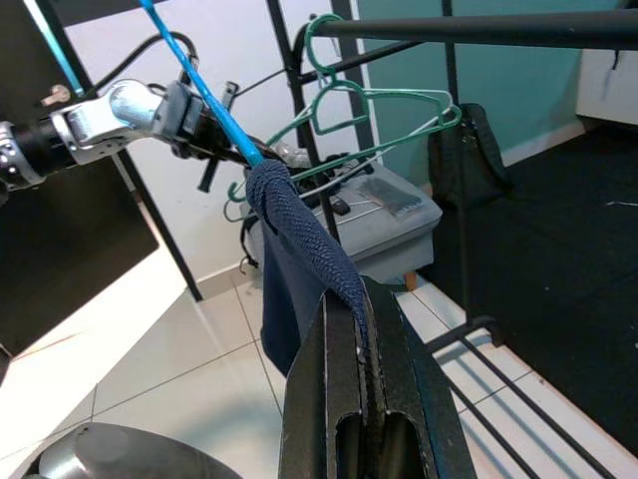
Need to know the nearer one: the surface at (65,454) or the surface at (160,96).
the surface at (65,454)
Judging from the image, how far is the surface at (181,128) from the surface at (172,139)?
about 1.5 centimeters
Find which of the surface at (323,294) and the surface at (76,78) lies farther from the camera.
the surface at (76,78)
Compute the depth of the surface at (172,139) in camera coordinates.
about 38.9 centimeters
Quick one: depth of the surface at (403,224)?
about 112.4 centimeters
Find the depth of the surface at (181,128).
about 38.3 centimeters
